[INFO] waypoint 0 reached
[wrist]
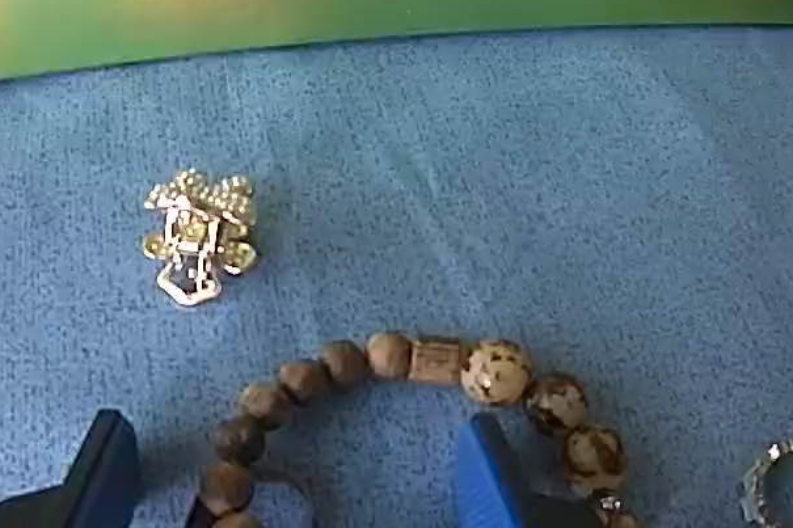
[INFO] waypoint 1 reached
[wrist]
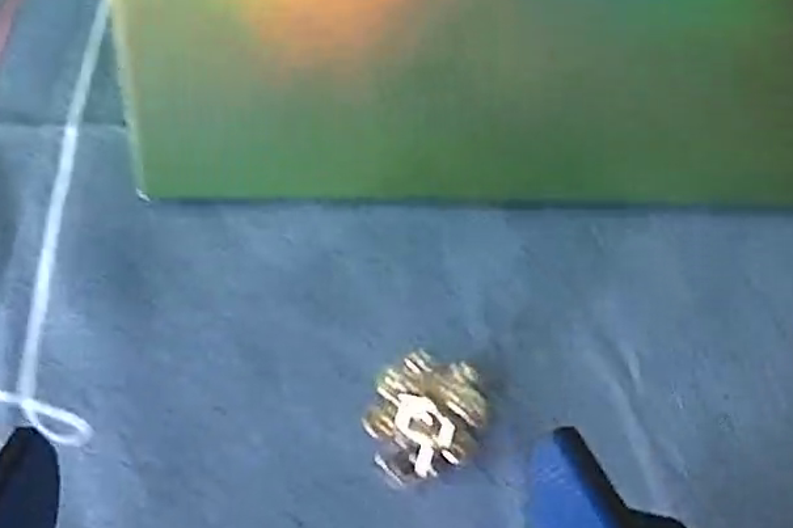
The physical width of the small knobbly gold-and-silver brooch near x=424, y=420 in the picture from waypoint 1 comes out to 23 millimetres.
